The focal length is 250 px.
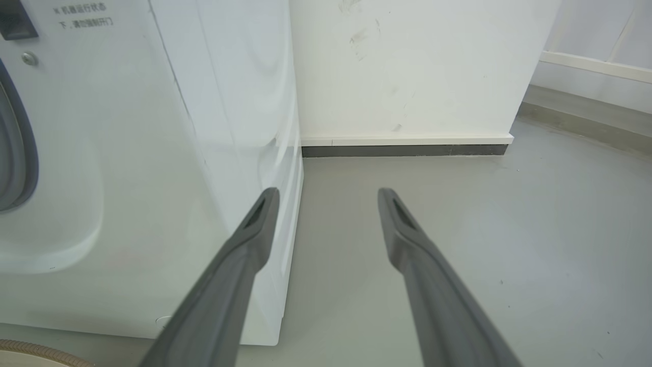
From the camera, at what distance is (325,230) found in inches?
24.72

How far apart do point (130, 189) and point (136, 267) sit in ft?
0.399

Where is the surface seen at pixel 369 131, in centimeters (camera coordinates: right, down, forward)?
(14.7, -15.9, 81.6)

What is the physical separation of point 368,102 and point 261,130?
0.516 metres

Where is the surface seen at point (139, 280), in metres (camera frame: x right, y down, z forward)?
(-0.208, 0.113, 0.277)

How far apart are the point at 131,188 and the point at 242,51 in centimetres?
16.2

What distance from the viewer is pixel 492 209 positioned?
655 mm

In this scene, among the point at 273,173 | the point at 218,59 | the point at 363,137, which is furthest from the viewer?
the point at 363,137

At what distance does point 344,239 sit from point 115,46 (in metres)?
0.543

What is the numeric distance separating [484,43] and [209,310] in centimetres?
84.5

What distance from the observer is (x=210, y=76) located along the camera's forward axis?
18.3cm

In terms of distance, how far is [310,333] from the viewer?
0.439 m

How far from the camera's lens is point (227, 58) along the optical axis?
0.698 ft

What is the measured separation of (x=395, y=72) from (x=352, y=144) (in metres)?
0.251

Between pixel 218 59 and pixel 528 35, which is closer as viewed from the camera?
pixel 218 59

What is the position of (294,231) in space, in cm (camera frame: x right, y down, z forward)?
(-7.0, 11.7, 58.3)

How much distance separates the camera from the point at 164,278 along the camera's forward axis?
0.896 feet

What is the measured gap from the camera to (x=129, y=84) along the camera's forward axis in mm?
139

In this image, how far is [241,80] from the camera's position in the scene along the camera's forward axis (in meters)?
0.249

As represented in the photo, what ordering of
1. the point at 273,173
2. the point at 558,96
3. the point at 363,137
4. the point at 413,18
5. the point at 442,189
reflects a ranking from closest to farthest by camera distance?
the point at 273,173
the point at 413,18
the point at 442,189
the point at 363,137
the point at 558,96

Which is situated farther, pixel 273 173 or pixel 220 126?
pixel 273 173

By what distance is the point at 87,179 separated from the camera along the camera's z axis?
0.688ft

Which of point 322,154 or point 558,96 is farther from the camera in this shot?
point 558,96
